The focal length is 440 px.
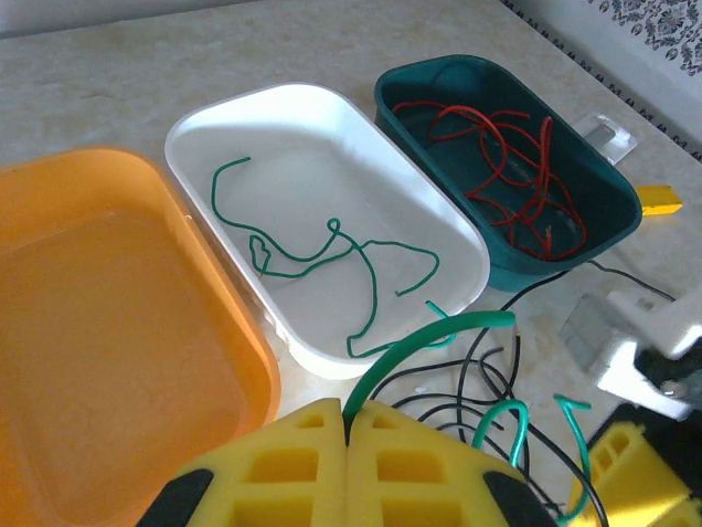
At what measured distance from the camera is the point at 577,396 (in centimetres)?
33.5

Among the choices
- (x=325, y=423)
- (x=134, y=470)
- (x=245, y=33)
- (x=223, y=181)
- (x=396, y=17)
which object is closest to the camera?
(x=325, y=423)

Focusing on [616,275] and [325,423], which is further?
[616,275]

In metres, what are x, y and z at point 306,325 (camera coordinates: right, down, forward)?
(-0.033, 0.046, 0.324)

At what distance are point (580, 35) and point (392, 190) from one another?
1.703 feet

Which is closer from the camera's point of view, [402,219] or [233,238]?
[233,238]

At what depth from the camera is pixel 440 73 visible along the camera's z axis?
1.459 ft

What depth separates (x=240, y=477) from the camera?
0.06 m

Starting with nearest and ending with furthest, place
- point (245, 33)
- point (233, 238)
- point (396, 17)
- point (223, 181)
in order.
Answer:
point (233, 238), point (223, 181), point (245, 33), point (396, 17)

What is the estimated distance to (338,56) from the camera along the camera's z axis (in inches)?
20.37

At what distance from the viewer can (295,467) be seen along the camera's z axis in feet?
0.24

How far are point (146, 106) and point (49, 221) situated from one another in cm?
16.2

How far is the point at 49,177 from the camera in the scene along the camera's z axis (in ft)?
0.96

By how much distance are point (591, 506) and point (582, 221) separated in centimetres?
28.9

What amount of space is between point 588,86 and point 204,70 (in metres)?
0.49

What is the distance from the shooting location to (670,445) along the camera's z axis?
0.18 m

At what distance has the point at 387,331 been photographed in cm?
33.3

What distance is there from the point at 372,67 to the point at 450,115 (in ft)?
0.38

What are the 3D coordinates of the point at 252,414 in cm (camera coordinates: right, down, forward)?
(-6.4, 9.8, 27.7)

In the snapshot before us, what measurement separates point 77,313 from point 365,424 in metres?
0.29

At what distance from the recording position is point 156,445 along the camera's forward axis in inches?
10.34

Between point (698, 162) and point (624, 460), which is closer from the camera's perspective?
point (624, 460)

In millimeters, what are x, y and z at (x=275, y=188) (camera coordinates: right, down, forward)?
(-67, -67, 387)
